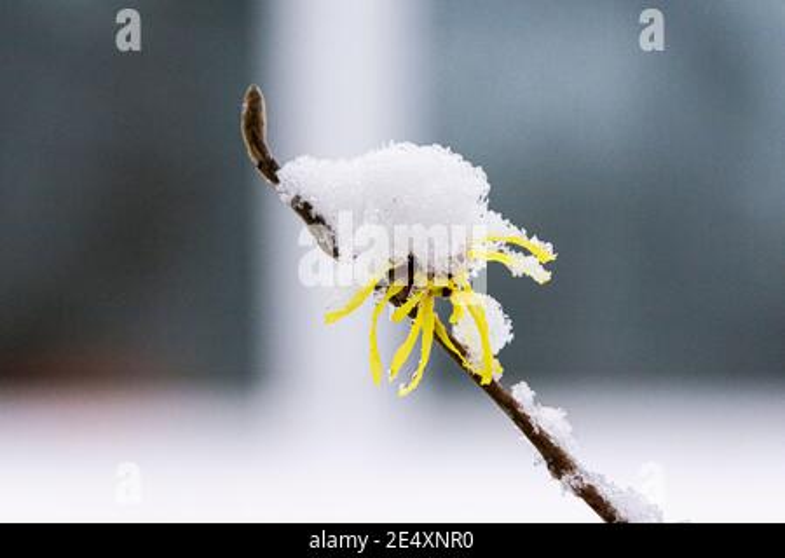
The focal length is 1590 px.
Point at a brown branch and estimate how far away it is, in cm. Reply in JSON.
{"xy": [494, 389], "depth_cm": 17.5}
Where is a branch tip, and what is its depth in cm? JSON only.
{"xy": [259, 135], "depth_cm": 16.2}
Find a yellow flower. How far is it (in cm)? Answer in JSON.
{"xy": [459, 307], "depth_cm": 17.7}
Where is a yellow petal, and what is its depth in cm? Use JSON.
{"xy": [424, 344], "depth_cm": 17.3}
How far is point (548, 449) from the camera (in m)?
0.177
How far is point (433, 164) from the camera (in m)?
0.176
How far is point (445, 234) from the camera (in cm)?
17.4
